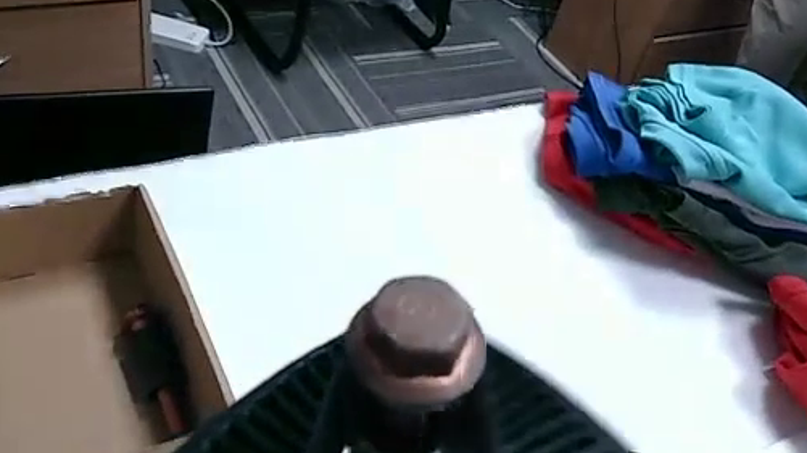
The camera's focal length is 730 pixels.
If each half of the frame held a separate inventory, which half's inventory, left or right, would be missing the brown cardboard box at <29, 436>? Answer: right
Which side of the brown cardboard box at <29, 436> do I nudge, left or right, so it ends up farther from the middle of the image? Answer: right
